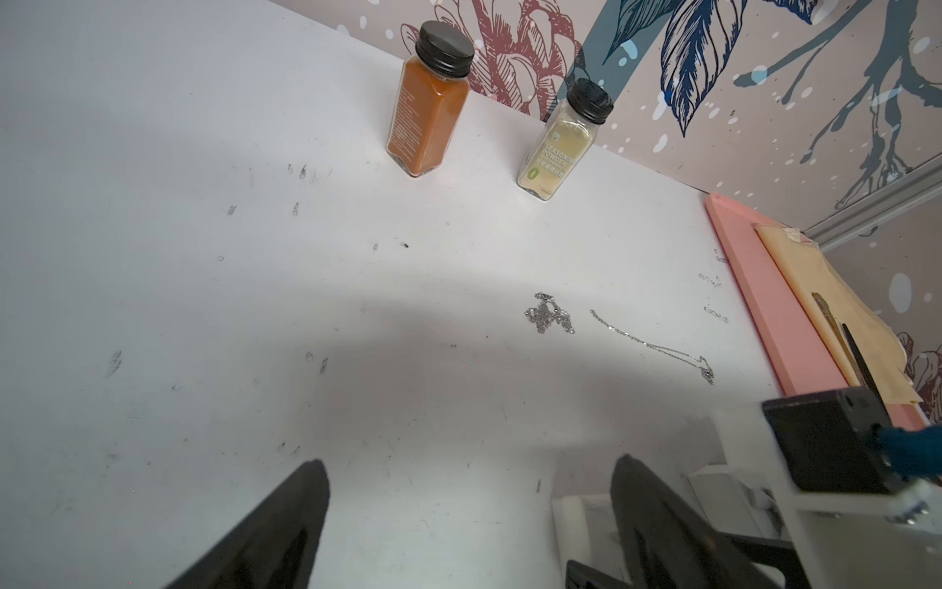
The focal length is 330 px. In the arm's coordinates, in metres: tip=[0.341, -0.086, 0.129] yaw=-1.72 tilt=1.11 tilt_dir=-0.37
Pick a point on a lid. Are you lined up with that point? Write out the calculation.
Lid: at (443, 45)
Going straight down, the gripper lands at: (386, 500)
Error right in the image ~ -0.016 m (measured parallel to the ground, though from here the point appears right of the landing spot)
Error up in the image ~ 0.253 m
Image right, in the arm's axes = (cos(yaw), sin(yaw)) = (cos(-1.72), sin(-1.72)) = (-0.149, -0.989)
Image up, in the arm's axes = (-sin(yaw), cos(yaw)) = (0.989, -0.149)
Move = error right * image right + error up * image up = -0.016 * (-0.149, -0.989) + 0.253 * (0.989, -0.149) = (0.253, -0.022) m
Target = tip + move = (0.341, -0.086) + (0.253, -0.022) = (0.594, -0.108) m
Distance to move = sqrt(0.253**2 + (-0.022)**2) = 0.254 m
Lined up (within 0.02 m)? 0.254 >= 0.02, so no
